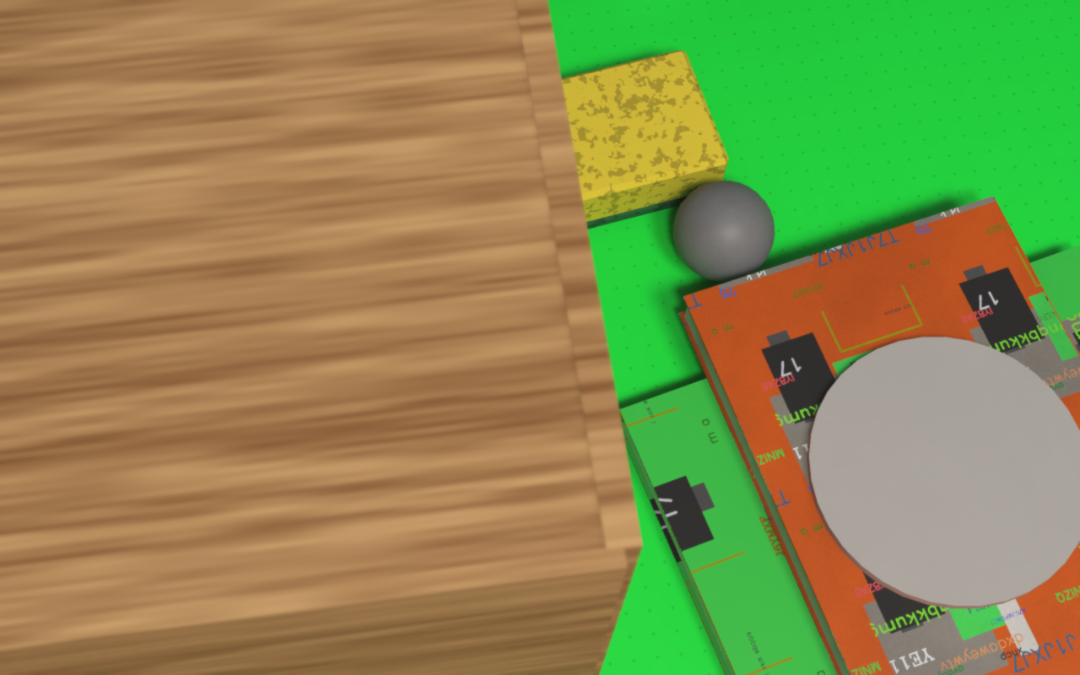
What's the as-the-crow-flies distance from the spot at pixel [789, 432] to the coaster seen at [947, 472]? About 5.8cm
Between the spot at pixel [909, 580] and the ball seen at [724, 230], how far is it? About 14.8cm
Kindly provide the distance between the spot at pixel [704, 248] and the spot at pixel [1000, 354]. About 11.7cm
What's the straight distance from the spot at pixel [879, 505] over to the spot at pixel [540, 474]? About 30.9cm
